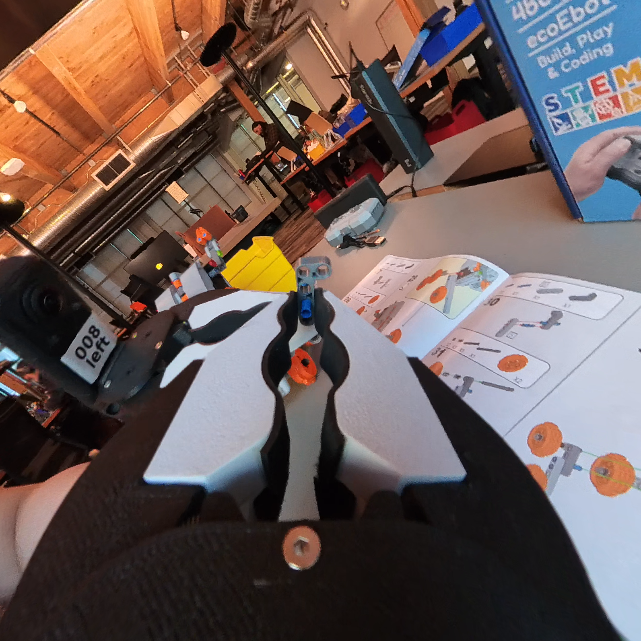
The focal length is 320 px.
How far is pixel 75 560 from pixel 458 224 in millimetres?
374

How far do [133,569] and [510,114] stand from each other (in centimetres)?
62.4

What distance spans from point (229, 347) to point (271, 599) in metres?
0.065

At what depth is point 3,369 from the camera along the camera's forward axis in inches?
136.72

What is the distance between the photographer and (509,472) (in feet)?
0.217

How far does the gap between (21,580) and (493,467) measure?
8.4cm

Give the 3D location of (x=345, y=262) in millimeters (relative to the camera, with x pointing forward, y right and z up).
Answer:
(494, 36, 88)

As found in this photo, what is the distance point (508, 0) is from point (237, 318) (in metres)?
0.215

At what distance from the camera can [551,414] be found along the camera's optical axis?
153mm

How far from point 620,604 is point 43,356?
0.875ft

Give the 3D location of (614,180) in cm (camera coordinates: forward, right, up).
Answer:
(19.4, 16.7, 8.0)

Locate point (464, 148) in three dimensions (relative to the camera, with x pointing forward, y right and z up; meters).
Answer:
(0.507, 0.217, 0.264)

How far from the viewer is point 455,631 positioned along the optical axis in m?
0.043

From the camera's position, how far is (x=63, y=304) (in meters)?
0.185

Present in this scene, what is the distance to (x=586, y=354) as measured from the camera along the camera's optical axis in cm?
16.3

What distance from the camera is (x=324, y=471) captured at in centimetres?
21.8

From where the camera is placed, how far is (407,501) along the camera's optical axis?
0.062 metres

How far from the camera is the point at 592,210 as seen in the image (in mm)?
218
